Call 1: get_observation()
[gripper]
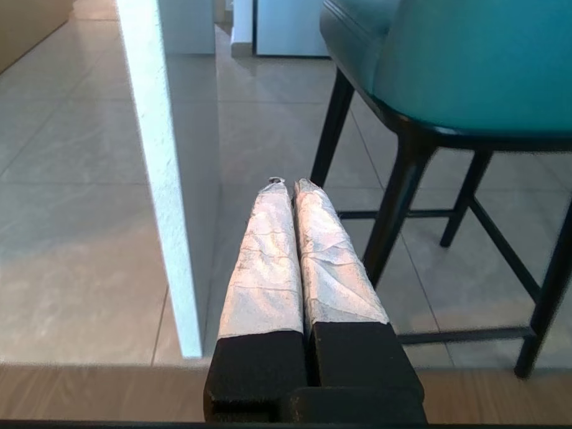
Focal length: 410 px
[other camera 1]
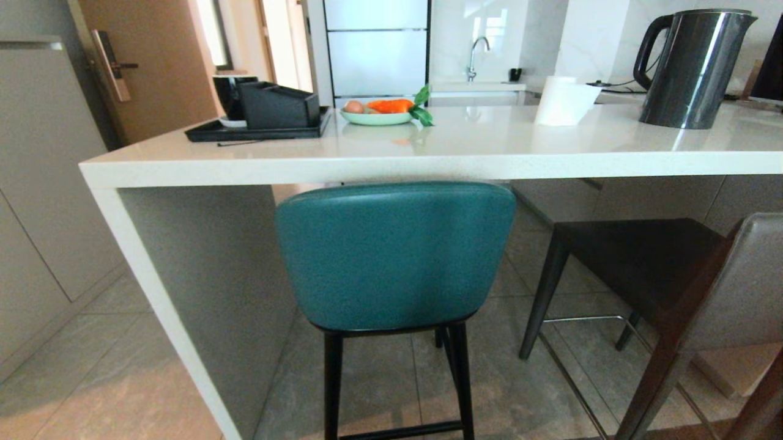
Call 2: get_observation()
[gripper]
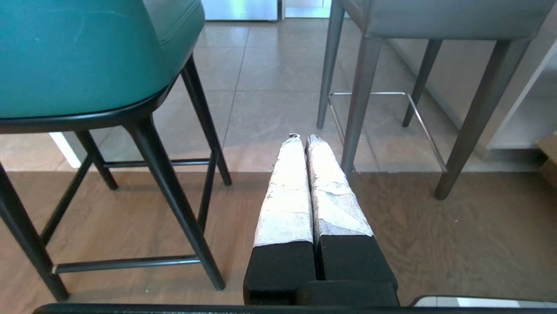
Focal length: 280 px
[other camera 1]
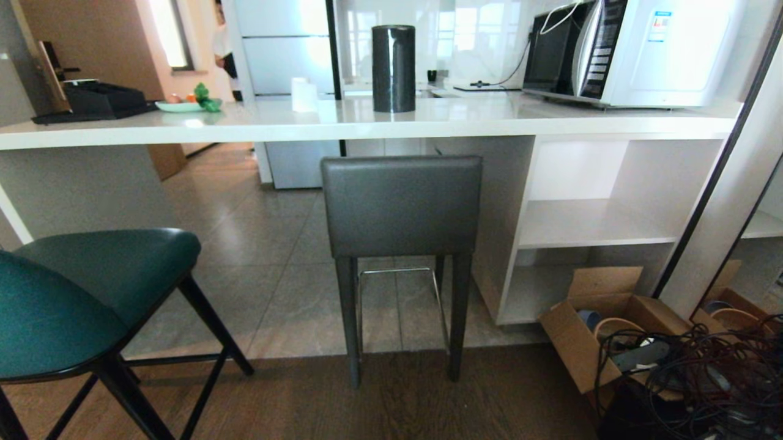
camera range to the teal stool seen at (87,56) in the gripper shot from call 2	303 mm
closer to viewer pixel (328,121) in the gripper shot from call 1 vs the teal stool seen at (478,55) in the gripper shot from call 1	the teal stool seen at (478,55) in the gripper shot from call 1
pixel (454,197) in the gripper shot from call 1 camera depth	1298 mm
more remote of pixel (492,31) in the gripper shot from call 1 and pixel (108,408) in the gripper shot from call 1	pixel (108,408) in the gripper shot from call 1
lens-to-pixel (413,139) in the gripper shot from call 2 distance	1208 mm
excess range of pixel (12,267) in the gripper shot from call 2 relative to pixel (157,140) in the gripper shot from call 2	321 mm
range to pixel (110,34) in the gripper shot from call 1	2302 mm
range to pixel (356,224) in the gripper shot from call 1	1163 mm
